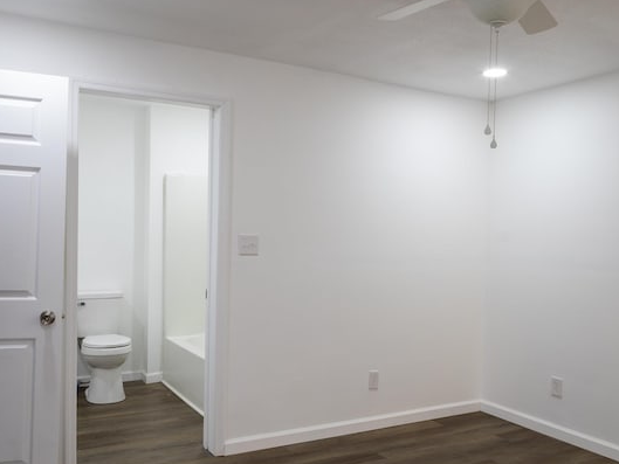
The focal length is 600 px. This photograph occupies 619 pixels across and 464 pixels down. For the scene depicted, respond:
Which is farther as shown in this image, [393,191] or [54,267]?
[393,191]

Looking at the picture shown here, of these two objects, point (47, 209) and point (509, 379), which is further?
point (509, 379)

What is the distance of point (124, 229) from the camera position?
17.3 feet

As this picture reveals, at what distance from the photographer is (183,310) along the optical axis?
515 centimetres

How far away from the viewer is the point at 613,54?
3.31m

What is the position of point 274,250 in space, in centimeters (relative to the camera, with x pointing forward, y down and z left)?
(369, 12, 22)

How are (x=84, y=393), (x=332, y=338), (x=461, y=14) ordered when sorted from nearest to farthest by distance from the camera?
(x=461, y=14)
(x=332, y=338)
(x=84, y=393)

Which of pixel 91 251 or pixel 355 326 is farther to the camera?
pixel 91 251

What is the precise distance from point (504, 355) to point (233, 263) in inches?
86.3

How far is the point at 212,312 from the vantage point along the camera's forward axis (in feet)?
11.6

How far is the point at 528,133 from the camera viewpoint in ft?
13.9

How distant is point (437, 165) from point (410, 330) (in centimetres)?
121

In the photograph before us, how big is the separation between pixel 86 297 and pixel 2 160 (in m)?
2.37

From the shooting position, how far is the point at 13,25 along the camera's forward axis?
296cm

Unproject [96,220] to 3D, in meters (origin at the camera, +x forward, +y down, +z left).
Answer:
(5.16, -0.10, 1.84)

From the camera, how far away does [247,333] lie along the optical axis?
11.8 feet

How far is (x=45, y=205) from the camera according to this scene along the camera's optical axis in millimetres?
2838

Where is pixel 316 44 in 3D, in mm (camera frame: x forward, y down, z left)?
(3307, -1035, -39)

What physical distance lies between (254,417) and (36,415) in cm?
128

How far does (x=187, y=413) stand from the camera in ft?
14.1

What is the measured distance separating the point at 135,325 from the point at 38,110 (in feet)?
9.28

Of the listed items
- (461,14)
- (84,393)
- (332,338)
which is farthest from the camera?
(84,393)

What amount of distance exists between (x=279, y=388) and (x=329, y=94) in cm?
191
